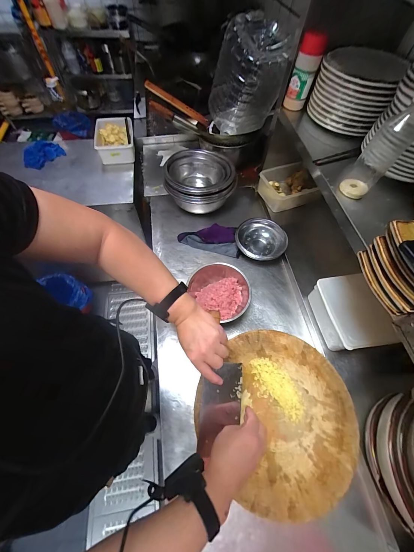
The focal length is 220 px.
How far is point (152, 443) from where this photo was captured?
1.09 metres

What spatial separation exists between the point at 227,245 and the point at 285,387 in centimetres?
48.3

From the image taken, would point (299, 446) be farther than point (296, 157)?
No

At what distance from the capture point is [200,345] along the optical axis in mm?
409

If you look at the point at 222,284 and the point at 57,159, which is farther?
the point at 57,159

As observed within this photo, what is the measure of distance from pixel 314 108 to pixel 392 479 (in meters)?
0.91

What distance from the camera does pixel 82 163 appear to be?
1.06 meters

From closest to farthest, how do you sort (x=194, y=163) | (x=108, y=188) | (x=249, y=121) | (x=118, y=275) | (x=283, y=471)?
(x=118, y=275) → (x=283, y=471) → (x=249, y=121) → (x=194, y=163) → (x=108, y=188)

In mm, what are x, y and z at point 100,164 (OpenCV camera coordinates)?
(-498, -521, 1024)

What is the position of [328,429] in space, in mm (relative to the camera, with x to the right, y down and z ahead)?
(264, 335, 477)

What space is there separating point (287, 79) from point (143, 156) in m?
0.75

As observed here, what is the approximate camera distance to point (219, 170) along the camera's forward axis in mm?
876

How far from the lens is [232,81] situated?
0.71 meters

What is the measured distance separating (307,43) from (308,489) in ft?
3.31

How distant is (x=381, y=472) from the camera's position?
45.2 centimetres

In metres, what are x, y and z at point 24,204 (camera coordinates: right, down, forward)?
(-0.223, -0.088, 0.269)

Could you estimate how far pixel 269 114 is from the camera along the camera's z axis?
30.43 inches

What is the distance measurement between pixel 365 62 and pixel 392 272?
26.16 inches

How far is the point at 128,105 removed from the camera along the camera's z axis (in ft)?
7.18

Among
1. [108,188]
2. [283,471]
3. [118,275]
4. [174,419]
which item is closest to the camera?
[118,275]

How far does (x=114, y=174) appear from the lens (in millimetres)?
1006

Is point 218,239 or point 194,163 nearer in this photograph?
point 218,239

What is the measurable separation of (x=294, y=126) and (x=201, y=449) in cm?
96.5
